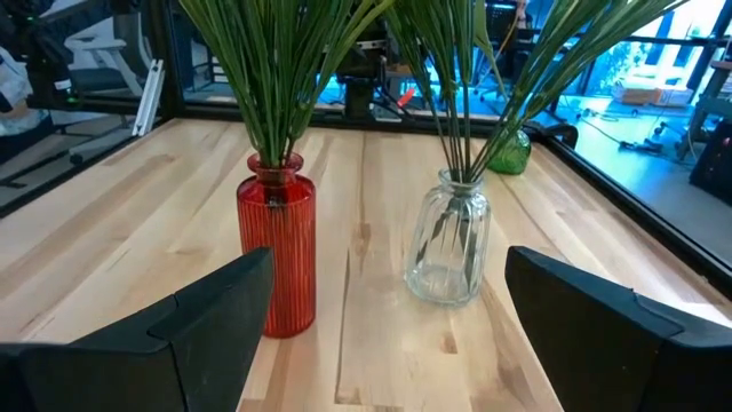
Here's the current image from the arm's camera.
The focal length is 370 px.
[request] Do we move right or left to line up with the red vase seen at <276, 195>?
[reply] left
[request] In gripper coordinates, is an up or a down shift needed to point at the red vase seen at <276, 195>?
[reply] down
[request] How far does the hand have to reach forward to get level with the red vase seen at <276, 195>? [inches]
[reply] 4.8
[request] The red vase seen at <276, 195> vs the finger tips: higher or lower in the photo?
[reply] higher
